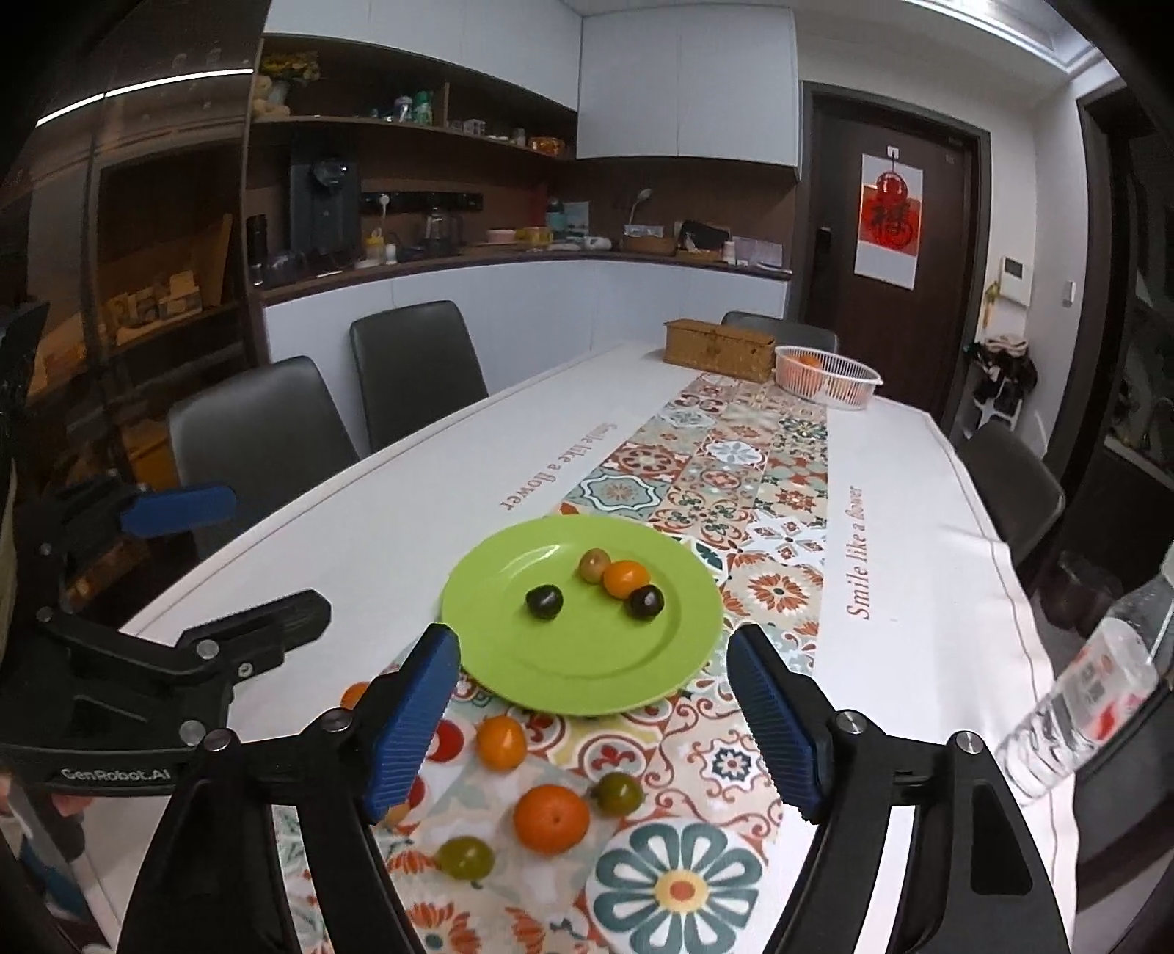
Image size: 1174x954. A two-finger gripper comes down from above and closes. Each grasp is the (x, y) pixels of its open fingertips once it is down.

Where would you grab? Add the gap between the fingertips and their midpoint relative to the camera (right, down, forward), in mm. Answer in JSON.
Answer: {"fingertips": [[451, 737], [561, 762]], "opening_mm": 71, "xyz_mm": [-54, 148, 241]}

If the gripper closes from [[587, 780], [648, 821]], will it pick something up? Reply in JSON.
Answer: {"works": true}

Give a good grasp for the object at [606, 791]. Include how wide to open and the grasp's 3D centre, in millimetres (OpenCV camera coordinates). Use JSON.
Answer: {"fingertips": [[575, 760], [666, 838]], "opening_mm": 73, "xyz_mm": [14, 166, 218]}

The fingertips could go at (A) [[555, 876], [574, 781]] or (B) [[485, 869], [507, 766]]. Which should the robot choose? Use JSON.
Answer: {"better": "A", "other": "slips"}

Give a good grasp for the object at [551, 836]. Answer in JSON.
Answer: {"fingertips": [[539, 883], [564, 771]]}

